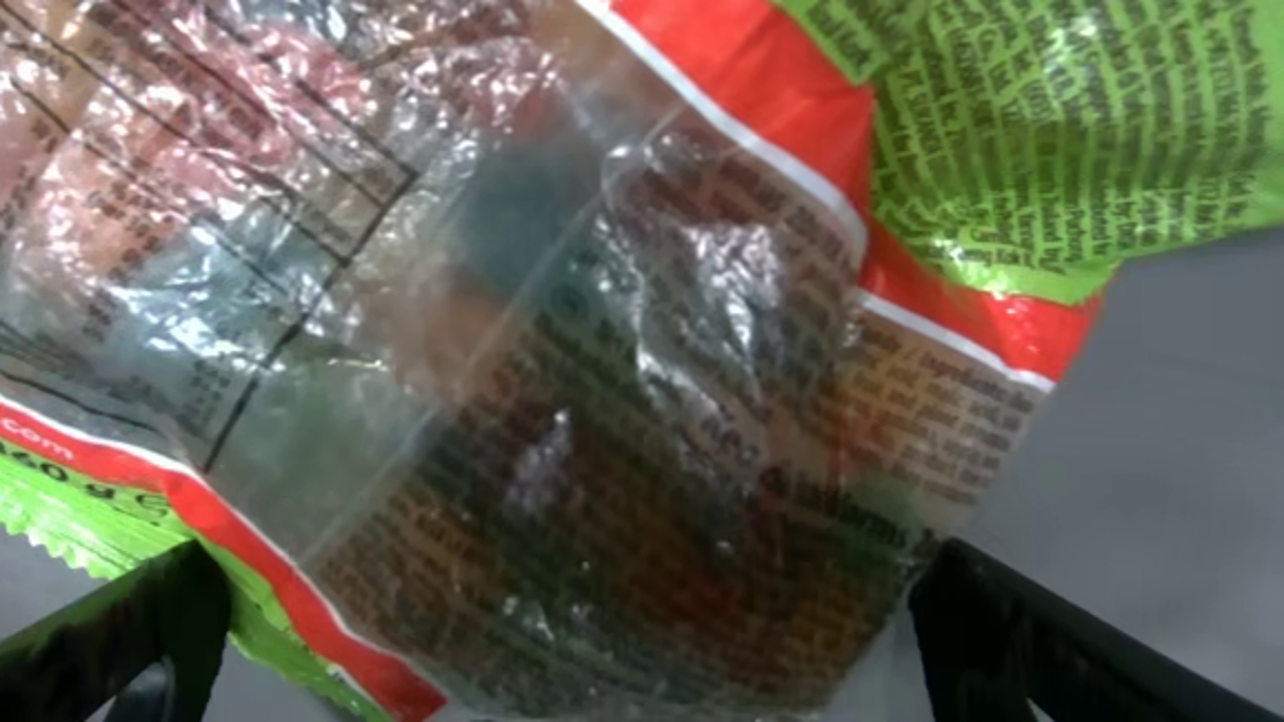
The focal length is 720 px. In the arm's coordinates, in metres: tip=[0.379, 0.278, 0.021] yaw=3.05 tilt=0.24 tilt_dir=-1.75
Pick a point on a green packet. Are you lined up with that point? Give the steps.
Green packet: at (1065, 47)
Going straight down, the gripper lands at: (568, 579)
Error right in the image ≈ 0.047 m
Error up in the image ≈ 0.066 m
Image right, in the arm's axes = (cos(yaw), sin(yaw)) = (cos(3.05), sin(3.05)) = (-0.996, 0.091)
Image up, in the arm's axes = (-sin(yaw), cos(yaw)) = (-0.091, -0.996)
Move = error right × image right + error up × image up = 0.047 × (-0.996, 0.091) + 0.066 × (-0.091, -0.996) = (-0.053, -0.061) m
Target = tip + move = (0.379, 0.278) + (-0.053, -0.061) = (0.326, 0.217) m
Length of the move = √((-0.053)² + (-0.061)²) = 0.081 m
Lined up (within 0.02 m)? 0.081 ≥ 0.02, so no
